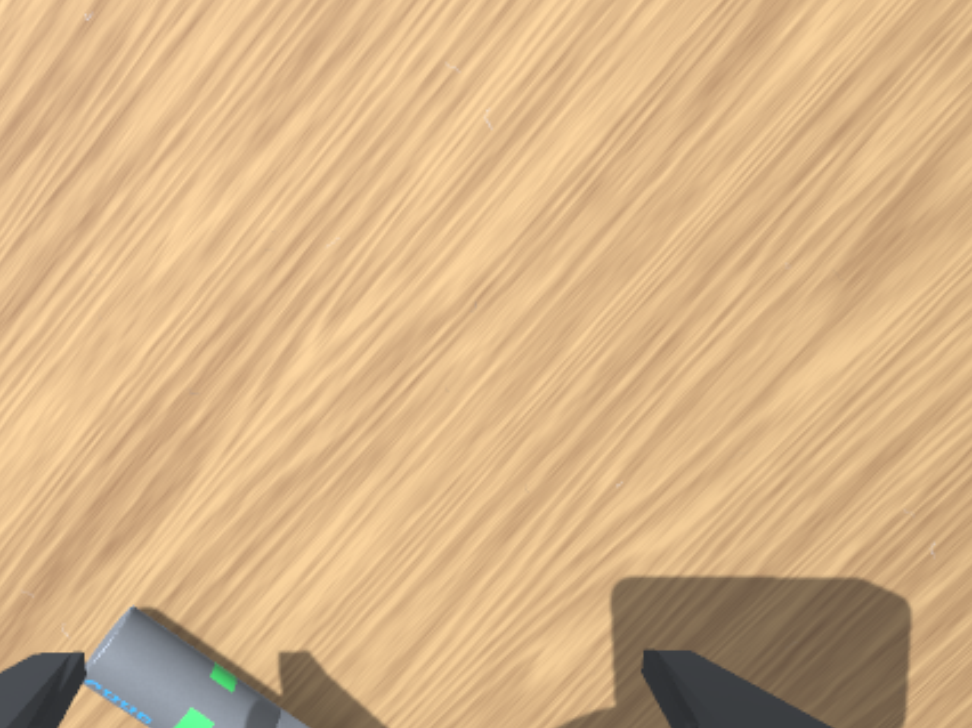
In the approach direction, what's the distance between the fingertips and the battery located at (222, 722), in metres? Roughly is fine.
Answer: Approximately 0.05 metres
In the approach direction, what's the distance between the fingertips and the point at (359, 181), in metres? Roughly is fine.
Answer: Approximately 0.08 metres
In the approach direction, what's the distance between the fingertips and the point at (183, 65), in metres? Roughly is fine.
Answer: Approximately 0.08 metres
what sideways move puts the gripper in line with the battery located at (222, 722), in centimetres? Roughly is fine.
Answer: Left 3 centimetres
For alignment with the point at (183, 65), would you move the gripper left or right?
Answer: Left
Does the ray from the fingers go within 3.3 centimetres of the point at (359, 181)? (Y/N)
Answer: N
